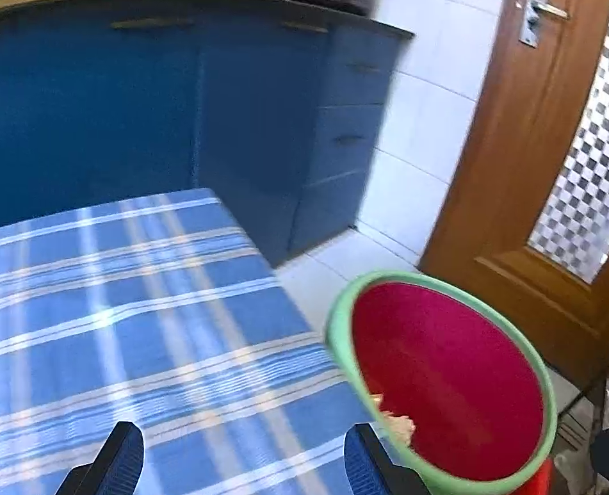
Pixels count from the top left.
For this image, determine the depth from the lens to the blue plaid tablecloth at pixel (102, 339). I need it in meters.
roughly 0.247 m
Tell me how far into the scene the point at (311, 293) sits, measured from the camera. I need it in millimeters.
roughly 1184 mm
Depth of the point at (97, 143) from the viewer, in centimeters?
roughly 56.6 cm
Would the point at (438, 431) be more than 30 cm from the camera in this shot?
yes
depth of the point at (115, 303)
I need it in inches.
roughly 10.9 in
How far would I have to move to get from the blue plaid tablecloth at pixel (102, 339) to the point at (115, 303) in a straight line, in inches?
roughly 1.4 in
